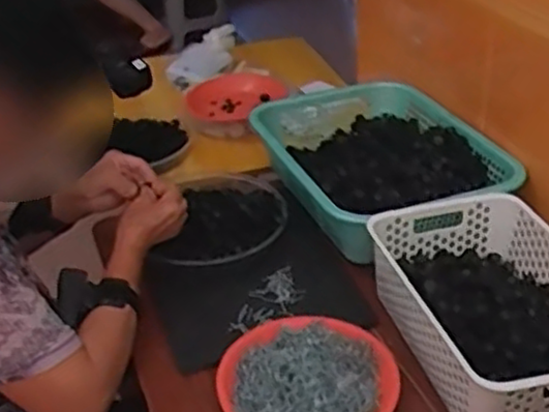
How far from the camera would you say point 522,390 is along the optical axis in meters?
0.707

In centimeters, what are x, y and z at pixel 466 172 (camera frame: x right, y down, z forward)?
(29.2, -5.1, 114.7)

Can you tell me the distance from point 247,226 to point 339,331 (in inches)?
9.02

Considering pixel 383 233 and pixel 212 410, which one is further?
pixel 383 233

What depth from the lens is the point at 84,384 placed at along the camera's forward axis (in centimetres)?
81.7

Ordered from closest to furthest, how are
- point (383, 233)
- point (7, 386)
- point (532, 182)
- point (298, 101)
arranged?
point (7, 386)
point (383, 233)
point (532, 182)
point (298, 101)

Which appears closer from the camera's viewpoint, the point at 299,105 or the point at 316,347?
the point at 316,347

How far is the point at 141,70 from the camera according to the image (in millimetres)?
922

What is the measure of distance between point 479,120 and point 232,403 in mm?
635

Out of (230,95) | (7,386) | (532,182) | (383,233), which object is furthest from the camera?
(230,95)

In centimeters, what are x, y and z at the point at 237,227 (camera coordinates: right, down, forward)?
(-5.1, 2.9, 103.3)

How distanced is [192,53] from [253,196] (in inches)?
26.75

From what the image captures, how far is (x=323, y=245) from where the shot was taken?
1.026 m

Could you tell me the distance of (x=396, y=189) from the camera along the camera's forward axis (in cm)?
110.1

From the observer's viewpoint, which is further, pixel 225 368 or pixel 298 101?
pixel 298 101

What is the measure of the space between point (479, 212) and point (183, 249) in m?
0.387

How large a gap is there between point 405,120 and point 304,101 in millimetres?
179

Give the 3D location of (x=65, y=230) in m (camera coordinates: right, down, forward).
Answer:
(-0.300, 0.035, 1.090)

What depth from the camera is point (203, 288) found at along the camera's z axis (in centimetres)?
96.6

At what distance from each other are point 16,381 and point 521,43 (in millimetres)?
829

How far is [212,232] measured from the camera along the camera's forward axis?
1015mm

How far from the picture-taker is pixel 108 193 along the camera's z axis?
1065 mm

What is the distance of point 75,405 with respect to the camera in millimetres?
828
